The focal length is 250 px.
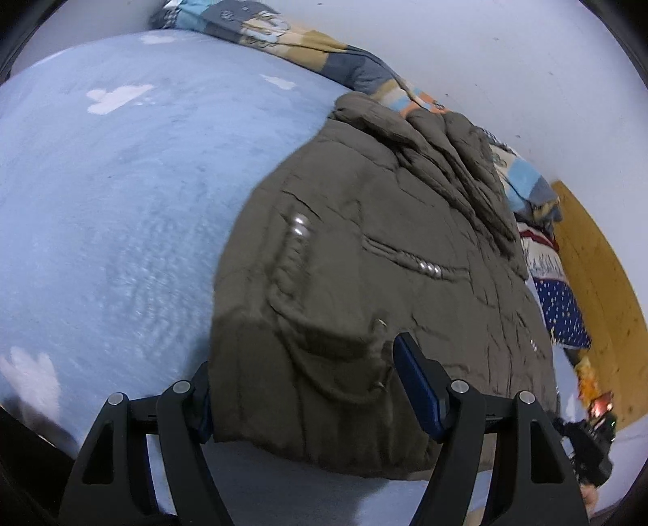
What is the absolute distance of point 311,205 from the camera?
0.159 m

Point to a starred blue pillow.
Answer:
(563, 311)

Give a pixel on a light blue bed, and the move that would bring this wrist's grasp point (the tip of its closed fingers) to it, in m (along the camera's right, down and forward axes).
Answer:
(121, 202), offset (-0.128, -0.078, -0.015)

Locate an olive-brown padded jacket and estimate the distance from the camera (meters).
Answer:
(385, 251), 0.188 meters

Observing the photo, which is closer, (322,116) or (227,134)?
(227,134)

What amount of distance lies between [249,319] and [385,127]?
0.980 feet

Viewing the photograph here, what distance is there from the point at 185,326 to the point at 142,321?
0.076ft

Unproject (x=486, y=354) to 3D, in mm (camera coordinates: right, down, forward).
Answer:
(145, 74, 177)

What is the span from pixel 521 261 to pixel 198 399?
56.1cm

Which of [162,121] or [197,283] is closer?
[197,283]

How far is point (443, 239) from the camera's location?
238mm

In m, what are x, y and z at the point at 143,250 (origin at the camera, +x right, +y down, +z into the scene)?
(-0.098, -0.011, 0.110)

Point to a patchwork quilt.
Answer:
[292, 44]

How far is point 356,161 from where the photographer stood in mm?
218

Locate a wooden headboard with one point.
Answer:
(599, 291)

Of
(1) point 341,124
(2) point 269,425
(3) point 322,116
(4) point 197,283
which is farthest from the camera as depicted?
(3) point 322,116

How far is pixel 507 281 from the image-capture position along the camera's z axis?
12.03 inches

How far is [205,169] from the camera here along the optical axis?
0.163 metres

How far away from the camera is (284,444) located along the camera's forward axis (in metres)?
0.079

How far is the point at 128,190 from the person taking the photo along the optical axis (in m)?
0.122

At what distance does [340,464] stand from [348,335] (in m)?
0.063

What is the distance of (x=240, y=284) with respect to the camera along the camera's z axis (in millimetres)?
107
